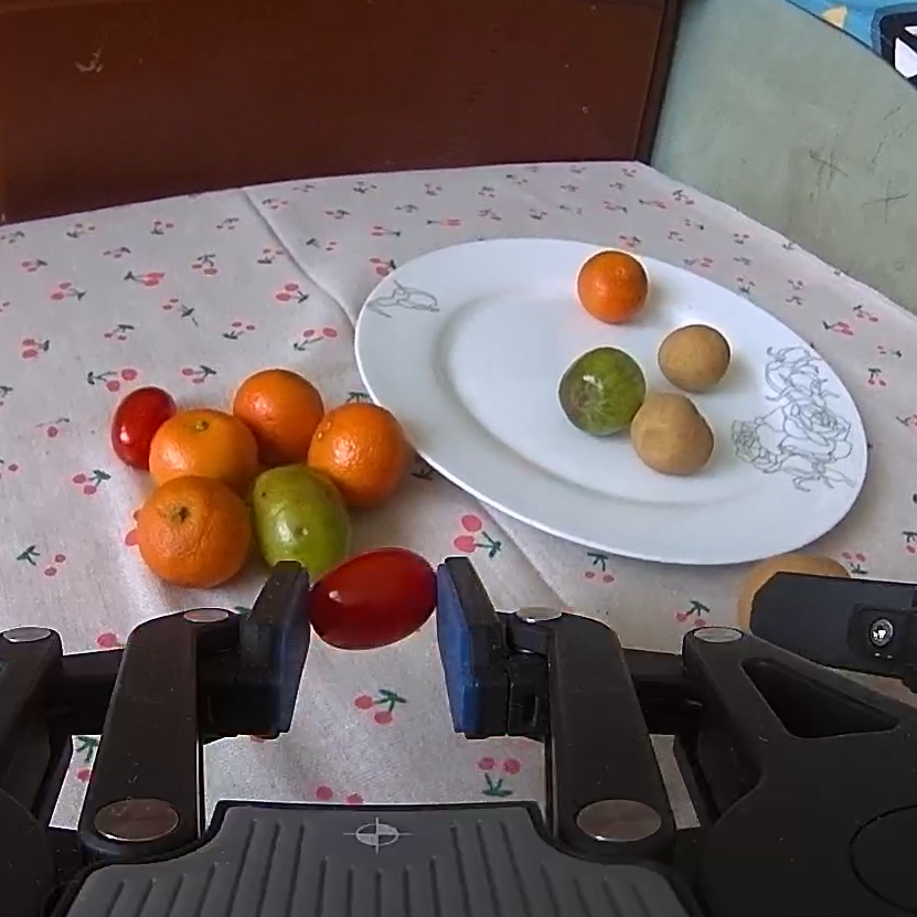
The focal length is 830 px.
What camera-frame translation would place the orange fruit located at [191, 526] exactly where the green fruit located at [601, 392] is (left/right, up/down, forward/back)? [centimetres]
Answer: right: 12 centimeters, then up: 3 centimeters, then forward: 6 centimeters
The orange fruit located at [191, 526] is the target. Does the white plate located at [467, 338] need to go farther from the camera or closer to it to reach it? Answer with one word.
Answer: closer
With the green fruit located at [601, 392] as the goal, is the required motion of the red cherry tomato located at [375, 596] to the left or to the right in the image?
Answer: right
